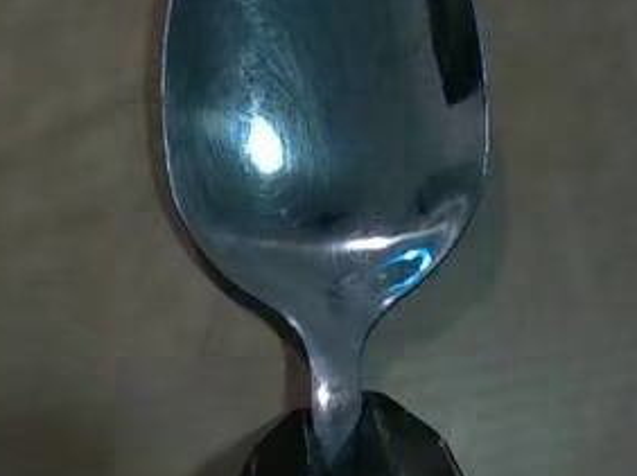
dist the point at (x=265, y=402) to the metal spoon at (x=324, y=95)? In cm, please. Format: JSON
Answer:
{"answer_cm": 3.7}
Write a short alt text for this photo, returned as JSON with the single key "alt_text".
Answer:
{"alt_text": "Close-up of a shiny spoon on a dull brownish surface, with dark gripper parts at the bottom edge."}
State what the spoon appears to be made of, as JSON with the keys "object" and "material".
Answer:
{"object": "spoon", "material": "metal"}
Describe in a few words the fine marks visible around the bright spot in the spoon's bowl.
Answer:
Faint, curved, swirling scratches
